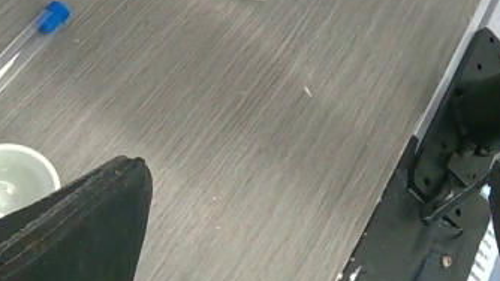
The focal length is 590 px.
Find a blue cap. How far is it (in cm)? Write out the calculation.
Location: (56, 14)
Edge pixels: (38, 31), (65, 4)
Size in the image = sqrt((65 - 38)^2 + (31 - 4)^2) = 38 px
True size ≈ 2.1 cm
Depth = focal length * true size / size in the image = 590 * 2.1 / 38 = 32.6 cm
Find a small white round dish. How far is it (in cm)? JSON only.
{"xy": [3, 178], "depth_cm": 28.7}
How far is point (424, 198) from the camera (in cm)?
47.5
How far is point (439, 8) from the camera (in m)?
0.56
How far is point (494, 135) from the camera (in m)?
0.49
